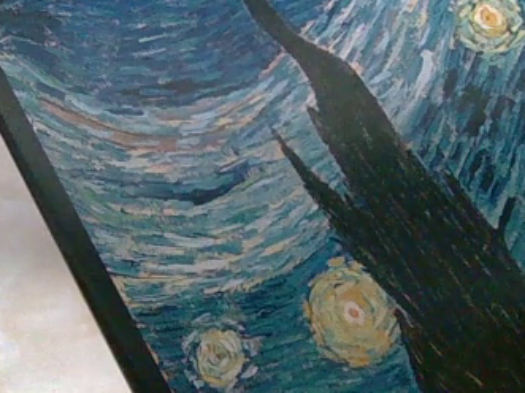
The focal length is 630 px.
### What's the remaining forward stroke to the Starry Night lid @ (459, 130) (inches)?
0.9 in or so.

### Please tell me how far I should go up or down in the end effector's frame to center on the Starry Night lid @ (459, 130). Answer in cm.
Move 2.6 cm up.

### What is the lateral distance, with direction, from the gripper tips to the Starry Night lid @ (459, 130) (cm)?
Probably 3.5 cm right.

